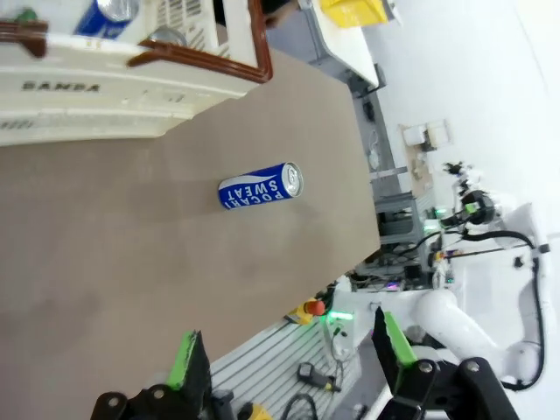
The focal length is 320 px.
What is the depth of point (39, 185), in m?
0.281
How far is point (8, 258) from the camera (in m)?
0.242
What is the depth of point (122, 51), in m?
0.180
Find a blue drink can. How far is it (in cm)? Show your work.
Location: (276, 183)
Edges: (256, 170), (264, 202)
Apparent size = √((264 − 256)² + (202 − 170)²) = 33 px
Physical size ≈ 4.7 cm
Distance from the camera = focal length × physical size ÷ apparent size = 320 × 4.7 ÷ 33 = 45.6 cm
